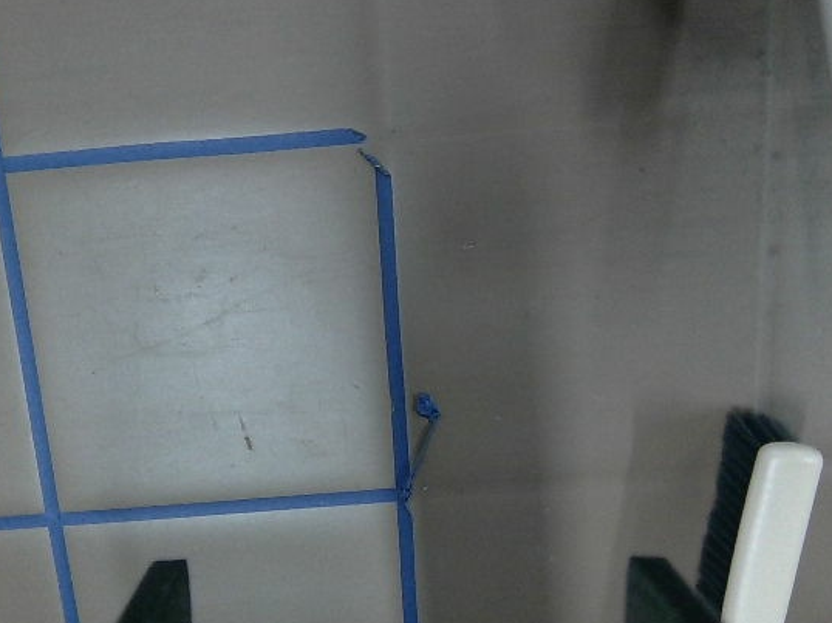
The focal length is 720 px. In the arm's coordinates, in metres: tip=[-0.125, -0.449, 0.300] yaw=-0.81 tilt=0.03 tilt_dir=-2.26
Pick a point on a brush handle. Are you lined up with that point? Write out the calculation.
Brush handle: at (789, 467)
Where the gripper would land: (378, 334)
Offset right in the picture ≈ 0.242 m
Offset up in the picture ≈ -0.076 m
Picture right, in the arm's axes = (cos(yaw), sin(yaw)) = (cos(-0.81), sin(-0.81)) = (0.689, -0.724)
Picture up, in the arm's axes = (-sin(yaw), cos(yaw)) = (0.724, 0.689)
Move = offset right * picture right + offset up * picture up = 0.242 * (0.689, -0.724) + (-0.076) * (0.724, 0.689) = (0.112, -0.228) m
Target = tip + move = (-0.125, -0.449) + (0.112, -0.228) = (-0.013, -0.677) m
Distance to move = sqrt(0.112^2 + (-0.228)^2) = 0.254 m
Lined up (within 0.02 m)? 0.254 >= 0.02, so no
